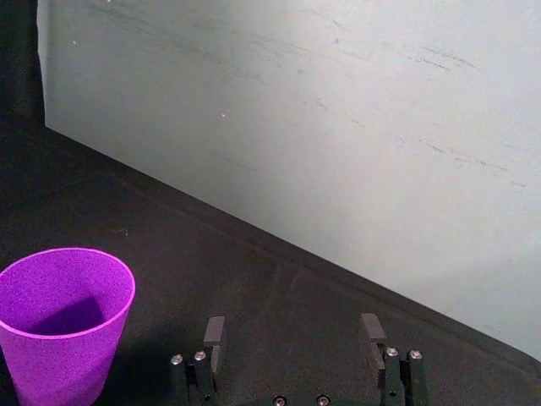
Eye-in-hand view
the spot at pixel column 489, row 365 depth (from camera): 0.359 m
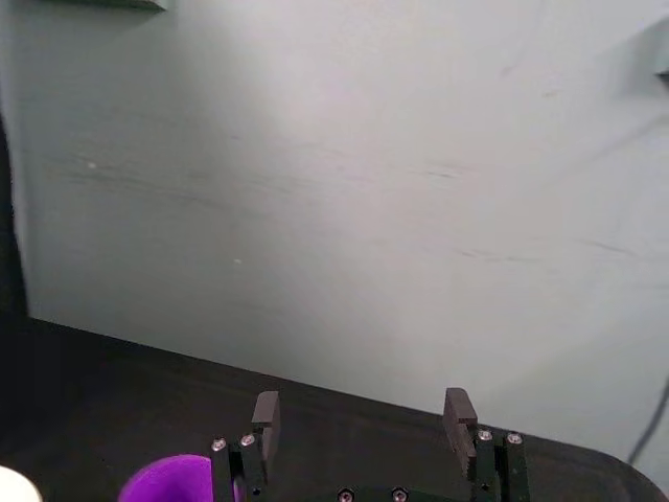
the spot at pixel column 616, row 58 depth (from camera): 0.614 m
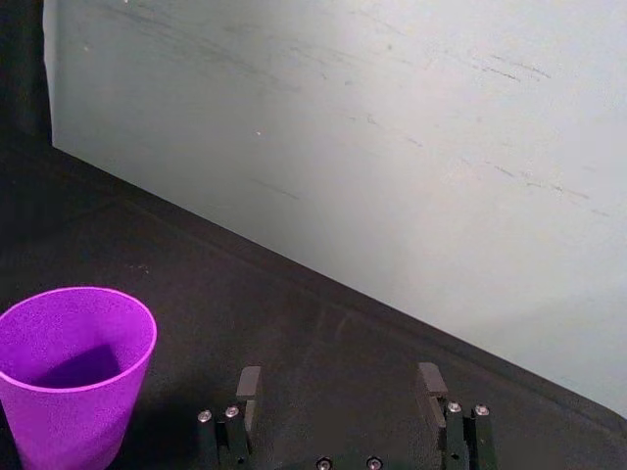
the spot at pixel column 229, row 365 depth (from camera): 0.291 m
